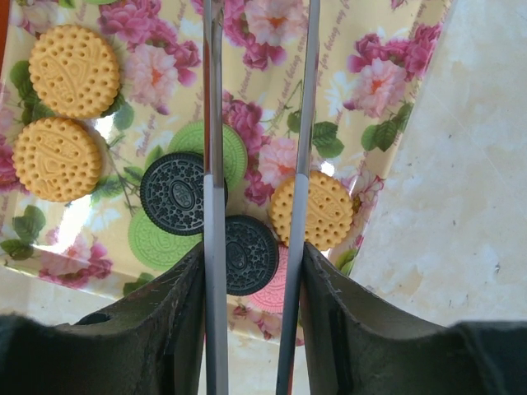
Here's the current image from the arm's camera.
Would denying that the orange cookie @ (58,160) is to the left of the black cookie @ (251,243) be a mistake? Answer: Yes
Would light from a torch held at the orange cookie @ (58,160) have to travel left or right across the picture to reach the pink cookie @ (266,299)? Answer: Right
